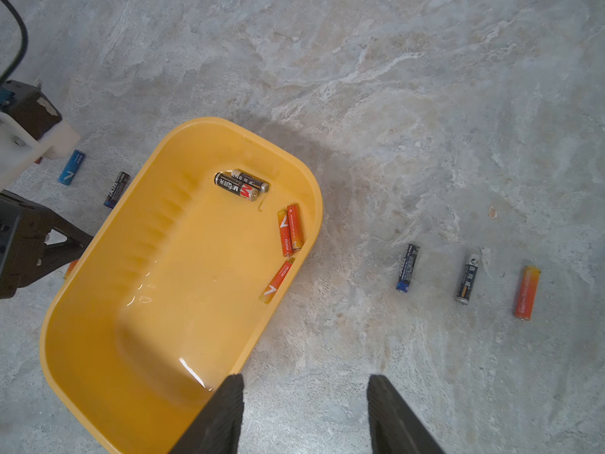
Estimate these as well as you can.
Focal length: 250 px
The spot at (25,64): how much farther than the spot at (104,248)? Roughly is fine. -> Around 17 centimeters.
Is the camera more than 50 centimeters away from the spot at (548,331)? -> No.
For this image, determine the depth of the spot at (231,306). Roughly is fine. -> Around 26 centimeters.
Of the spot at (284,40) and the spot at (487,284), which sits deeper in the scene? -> The spot at (284,40).
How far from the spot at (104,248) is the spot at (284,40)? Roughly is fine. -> Around 30 centimeters.
